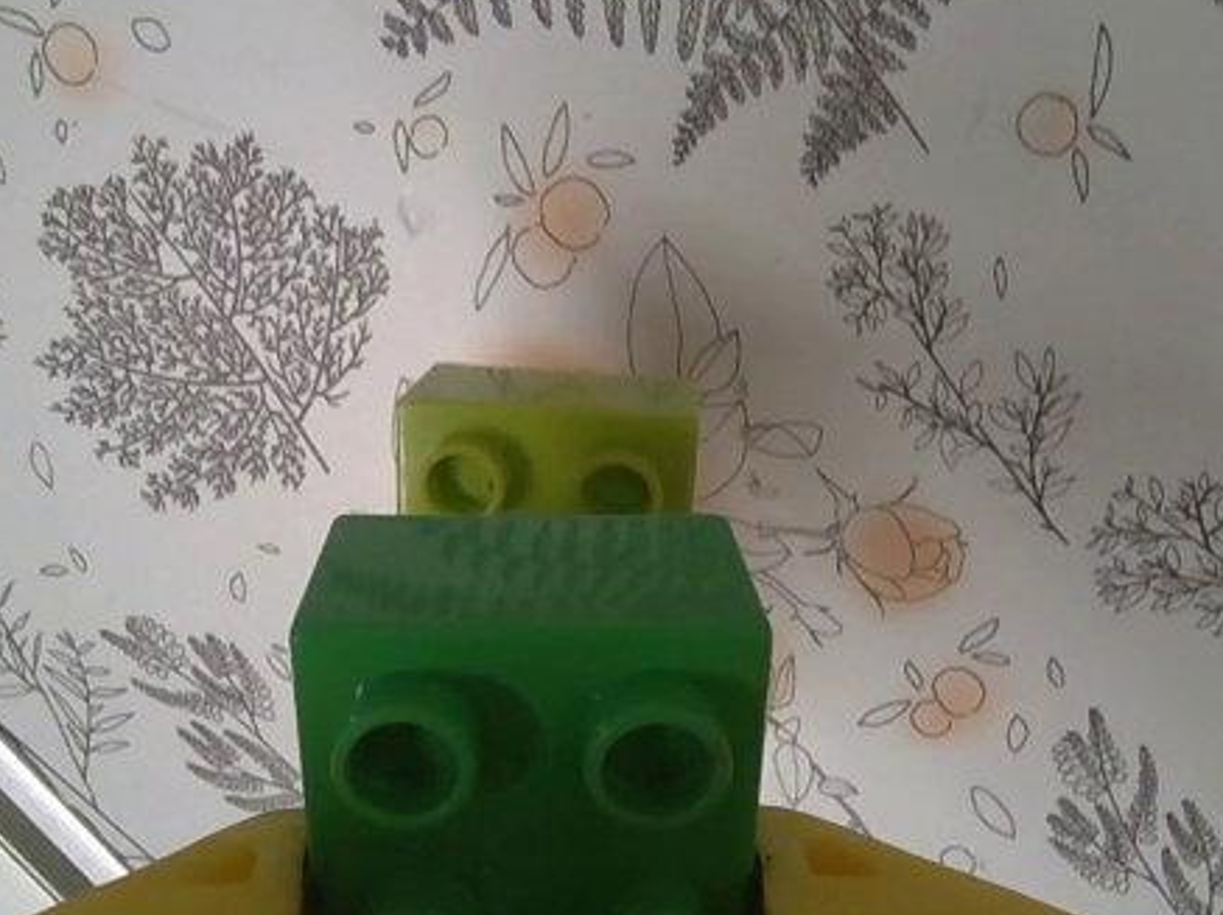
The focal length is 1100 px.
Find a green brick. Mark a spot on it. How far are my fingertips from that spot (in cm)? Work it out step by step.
Where the fingertips would meet: pixel (528, 868), depth ~ 9.3 cm
Green brick: pixel (535, 692), depth ~ 7.5 cm
Ahead = object depth - fingertip depth = 7.5 - 9.3 = -1.8 cm
Right of the fingertips ~ 0.0 cm
Down from the fingertips ~ -1.9 cm
Straight-line distance = sqrt(ahead**2 + right**2 + down**2) = sqrt((-1.8)**2 + 0.0**2 + (-1.9)**2) = 2.6 cm
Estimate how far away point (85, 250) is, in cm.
17.7
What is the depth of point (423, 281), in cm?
17.0
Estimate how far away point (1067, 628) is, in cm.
16.9
